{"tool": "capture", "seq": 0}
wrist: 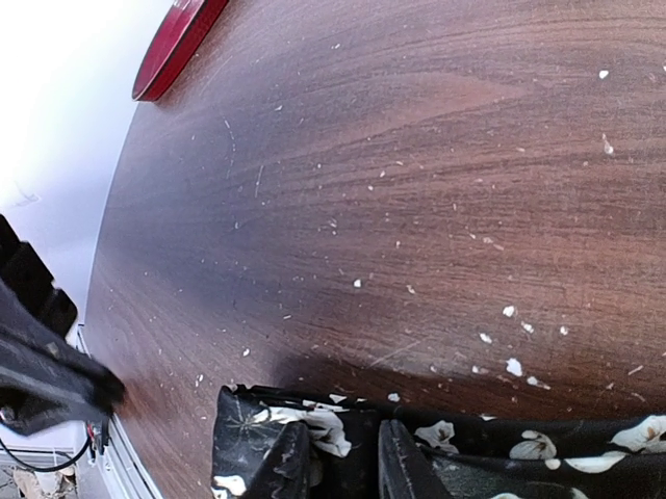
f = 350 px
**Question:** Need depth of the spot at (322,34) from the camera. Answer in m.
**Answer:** 0.177 meters

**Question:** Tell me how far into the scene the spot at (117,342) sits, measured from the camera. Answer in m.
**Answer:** 0.324 meters

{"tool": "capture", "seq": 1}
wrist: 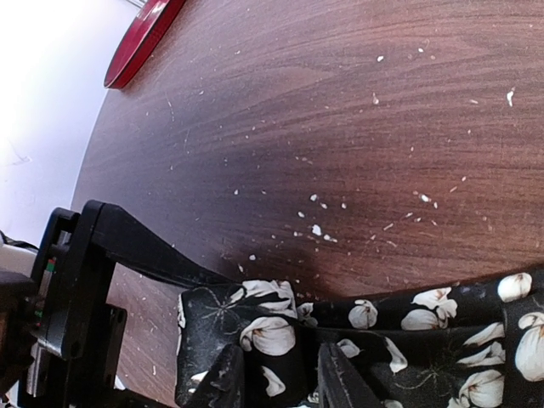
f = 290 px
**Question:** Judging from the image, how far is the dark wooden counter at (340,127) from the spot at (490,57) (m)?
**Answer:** 0.080 meters

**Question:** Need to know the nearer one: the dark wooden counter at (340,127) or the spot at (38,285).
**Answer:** the spot at (38,285)

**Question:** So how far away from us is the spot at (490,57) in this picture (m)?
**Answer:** 0.089 meters

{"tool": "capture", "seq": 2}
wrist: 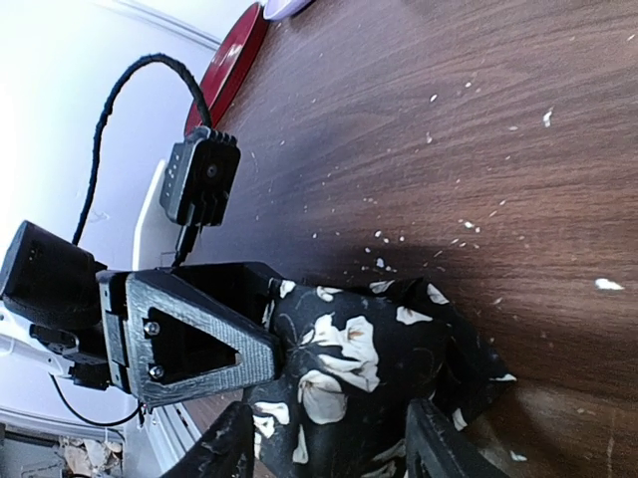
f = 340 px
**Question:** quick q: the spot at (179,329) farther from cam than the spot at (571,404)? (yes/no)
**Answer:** yes

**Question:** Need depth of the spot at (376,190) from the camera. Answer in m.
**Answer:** 0.179 meters

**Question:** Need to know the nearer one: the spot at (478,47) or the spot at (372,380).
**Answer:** the spot at (372,380)

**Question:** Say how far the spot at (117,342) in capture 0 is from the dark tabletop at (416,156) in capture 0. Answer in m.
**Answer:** 0.364 meters

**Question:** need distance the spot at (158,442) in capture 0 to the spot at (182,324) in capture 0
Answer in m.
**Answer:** 0.104 meters

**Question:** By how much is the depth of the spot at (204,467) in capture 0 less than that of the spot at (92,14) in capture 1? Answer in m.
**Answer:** 0.374 meters

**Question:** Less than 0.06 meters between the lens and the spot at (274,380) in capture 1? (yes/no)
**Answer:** no

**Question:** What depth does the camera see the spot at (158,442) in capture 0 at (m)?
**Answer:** 0.218 meters

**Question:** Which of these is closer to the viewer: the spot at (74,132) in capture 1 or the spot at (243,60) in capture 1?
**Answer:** the spot at (243,60) in capture 1

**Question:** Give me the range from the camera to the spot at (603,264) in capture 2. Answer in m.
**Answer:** 0.083 meters

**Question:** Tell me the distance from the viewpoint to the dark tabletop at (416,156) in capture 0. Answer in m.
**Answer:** 0.119 meters

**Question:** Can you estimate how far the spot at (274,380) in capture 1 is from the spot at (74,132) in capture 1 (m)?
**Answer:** 0.704 meters

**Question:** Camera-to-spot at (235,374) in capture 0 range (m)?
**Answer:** 0.164 meters

